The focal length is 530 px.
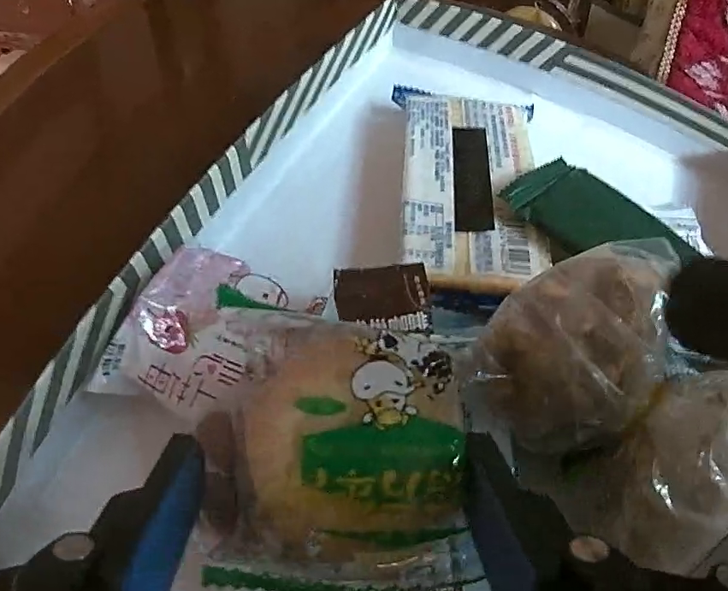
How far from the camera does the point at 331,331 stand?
0.386 feet

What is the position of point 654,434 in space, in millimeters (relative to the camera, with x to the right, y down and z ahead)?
(77, 36, 121)

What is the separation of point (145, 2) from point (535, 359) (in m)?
0.372

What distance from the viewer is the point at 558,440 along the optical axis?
0.420ft

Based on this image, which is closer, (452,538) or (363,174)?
(452,538)

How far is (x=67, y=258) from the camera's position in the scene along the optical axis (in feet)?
0.674

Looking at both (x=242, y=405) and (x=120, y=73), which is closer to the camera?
(x=242, y=405)

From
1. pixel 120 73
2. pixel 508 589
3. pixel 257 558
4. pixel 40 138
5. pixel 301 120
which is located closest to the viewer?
pixel 508 589

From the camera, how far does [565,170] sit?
7.97 inches

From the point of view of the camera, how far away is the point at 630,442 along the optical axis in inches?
4.83

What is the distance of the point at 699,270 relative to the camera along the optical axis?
0.090 metres

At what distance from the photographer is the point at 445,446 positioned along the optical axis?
0.345ft

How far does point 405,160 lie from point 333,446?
13.8 centimetres

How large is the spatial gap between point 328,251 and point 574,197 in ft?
0.326

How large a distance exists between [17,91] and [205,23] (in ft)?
0.439

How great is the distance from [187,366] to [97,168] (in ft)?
0.474

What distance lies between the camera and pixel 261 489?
10.2 centimetres

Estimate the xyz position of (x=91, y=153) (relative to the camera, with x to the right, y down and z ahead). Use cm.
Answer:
(-14.0, -7.5, 23.9)

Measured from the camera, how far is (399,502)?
0.102 metres

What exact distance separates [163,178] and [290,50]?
11.9 cm

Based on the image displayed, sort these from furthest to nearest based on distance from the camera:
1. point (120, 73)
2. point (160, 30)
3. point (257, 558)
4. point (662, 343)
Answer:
point (160, 30) → point (120, 73) → point (662, 343) → point (257, 558)

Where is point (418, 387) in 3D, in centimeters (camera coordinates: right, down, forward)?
(1.2, 2.0, 11.1)
